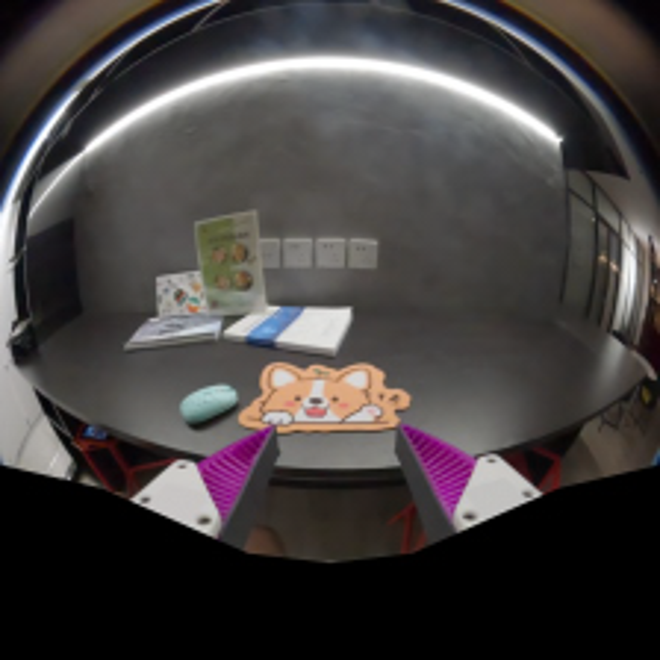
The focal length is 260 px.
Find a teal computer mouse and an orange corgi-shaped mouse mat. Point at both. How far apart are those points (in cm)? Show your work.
Teal computer mouse: pixel (210, 405), depth ≈ 36.5 cm
Orange corgi-shaped mouse mat: pixel (328, 390), depth ≈ 45.7 cm
Offset across the image ≈ 18.6 cm
Depth offset = 45.7 − 36.5 = 9.2 cm
Total distance = √(offset across the image² + depth offset²) = √(18.6² + 9.2²) = 20.8 cm
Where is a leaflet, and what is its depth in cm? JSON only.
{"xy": [178, 328], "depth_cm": 67.0}
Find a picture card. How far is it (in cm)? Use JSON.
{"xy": [228, 251], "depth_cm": 71.2}
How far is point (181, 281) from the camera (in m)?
0.784
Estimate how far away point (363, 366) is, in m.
0.533
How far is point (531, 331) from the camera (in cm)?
72.6
